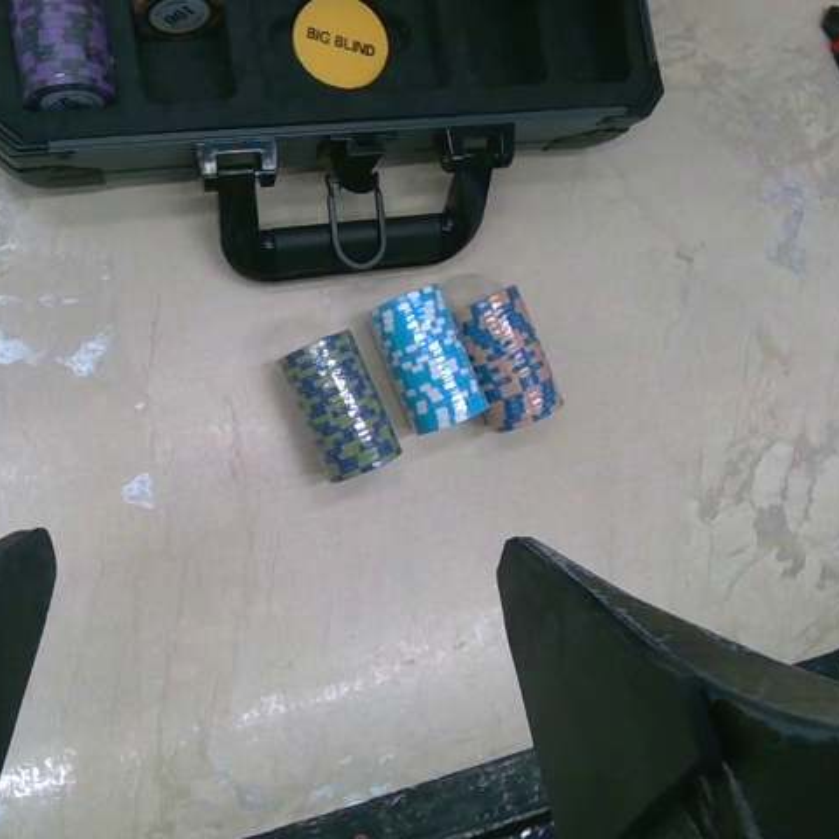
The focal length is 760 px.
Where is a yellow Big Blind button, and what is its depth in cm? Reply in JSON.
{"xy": [341, 42], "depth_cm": 36.5}
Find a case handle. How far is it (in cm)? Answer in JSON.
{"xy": [284, 254], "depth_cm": 36.7}
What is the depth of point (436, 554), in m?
0.40
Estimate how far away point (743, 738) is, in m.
0.07
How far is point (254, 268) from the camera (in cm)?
36.7
